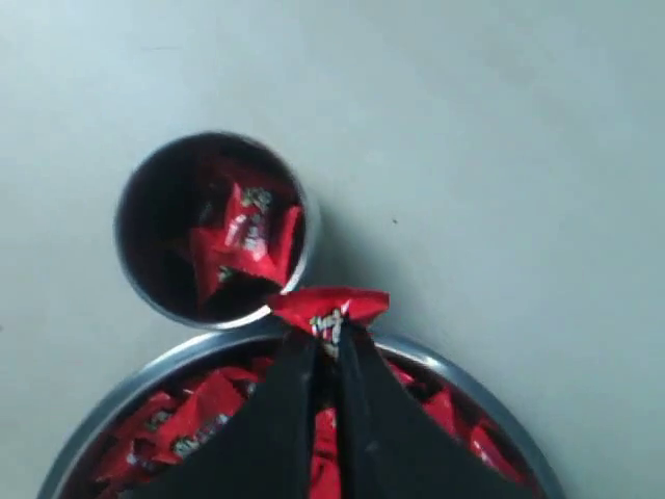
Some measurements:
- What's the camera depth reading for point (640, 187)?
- Point (640, 187) sits about 10.0 inches away.
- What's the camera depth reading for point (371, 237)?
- Point (371, 237) sits about 9.9 inches away.
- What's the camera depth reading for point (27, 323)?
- Point (27, 323) sits about 9.8 inches away.
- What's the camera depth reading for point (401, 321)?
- Point (401, 321) sits about 9.9 inches away.
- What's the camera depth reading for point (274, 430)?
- Point (274, 430) sits about 3.0 inches away.
